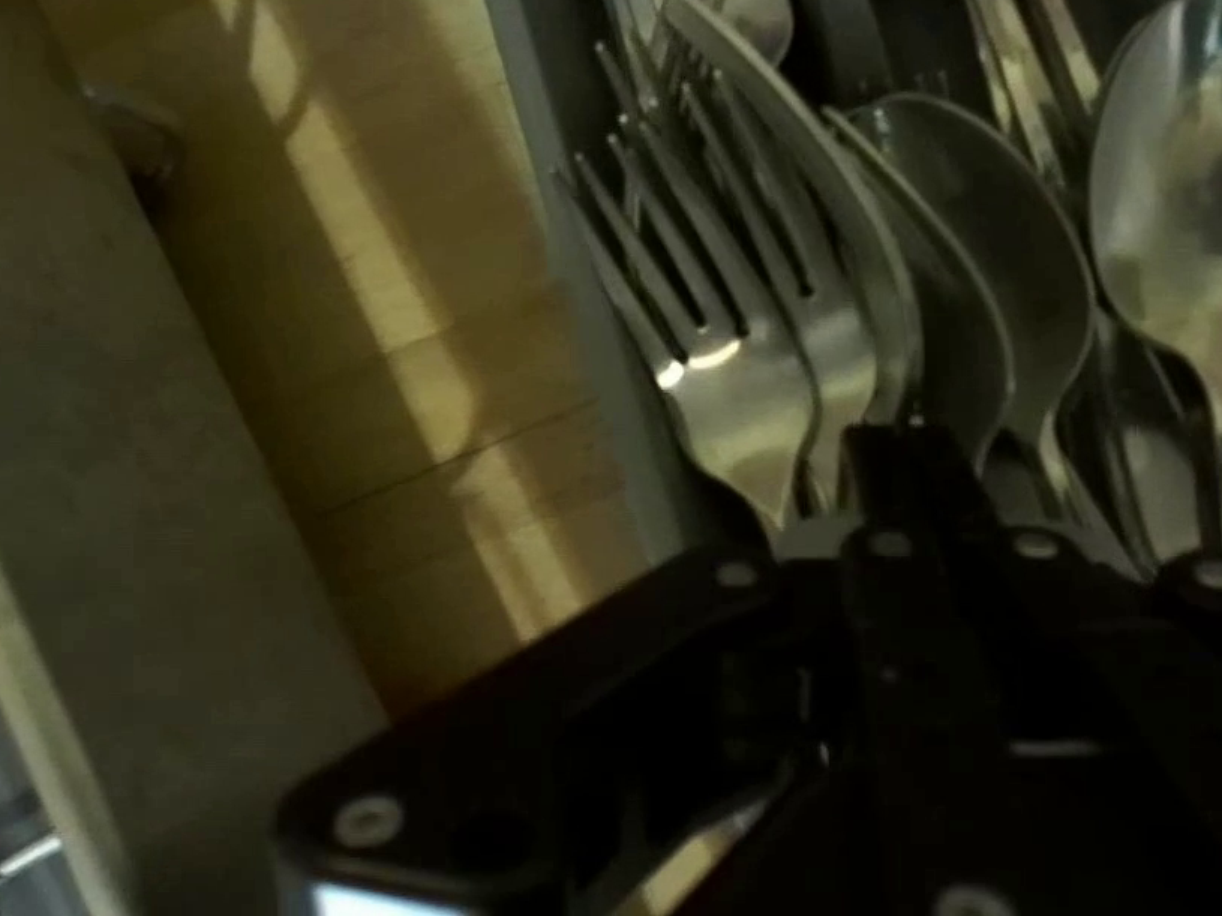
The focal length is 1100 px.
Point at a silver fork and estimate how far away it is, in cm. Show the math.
Pixel: (708, 329)
Edges: (642, 354), (767, 292)
Size in the image = √((767 - 642)² + (354 - 292)²) = 140 px
True size ≈ 2.4 cm
Distance = focal length · true size / size in the image = 1100 · 2.4 / 140 = 18.9 cm
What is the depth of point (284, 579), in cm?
17.4
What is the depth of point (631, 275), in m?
0.195
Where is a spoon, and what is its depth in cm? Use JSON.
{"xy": [1215, 176], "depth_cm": 18.1}
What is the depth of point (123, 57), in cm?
25.7
